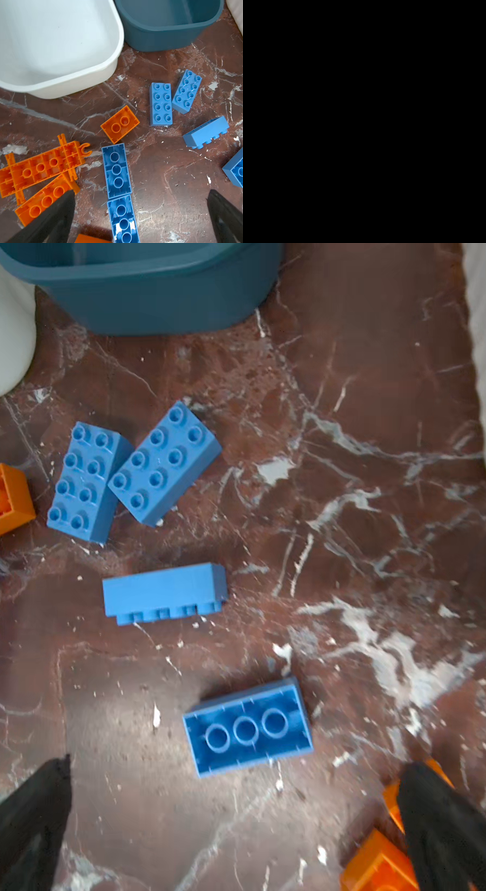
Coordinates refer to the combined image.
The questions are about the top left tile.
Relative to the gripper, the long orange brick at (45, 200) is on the left.
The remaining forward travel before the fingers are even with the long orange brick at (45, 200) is 52 millimetres.
